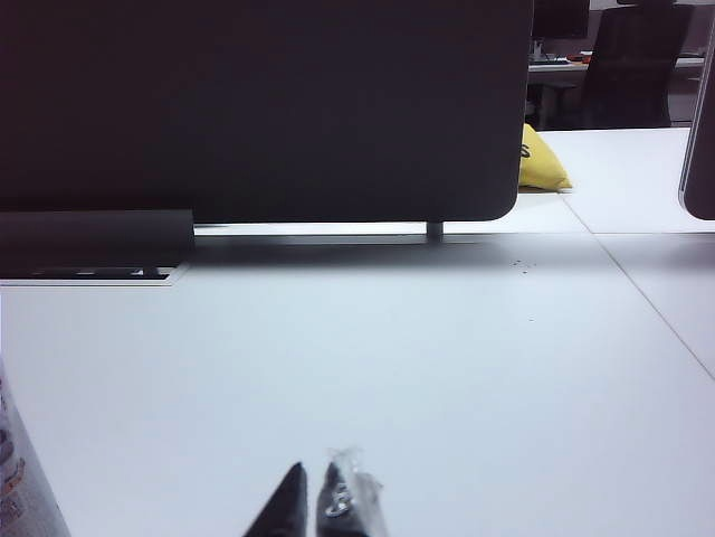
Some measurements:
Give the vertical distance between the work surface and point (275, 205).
About 51 millimeters
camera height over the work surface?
About 244 millimeters
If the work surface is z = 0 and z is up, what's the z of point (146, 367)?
About 0 millimeters
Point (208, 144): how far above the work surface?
About 133 millimeters
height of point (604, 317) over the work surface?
About 0 millimeters
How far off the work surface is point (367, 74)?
About 208 millimeters
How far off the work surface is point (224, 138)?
About 140 millimeters
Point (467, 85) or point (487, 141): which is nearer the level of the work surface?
Point (487, 141)
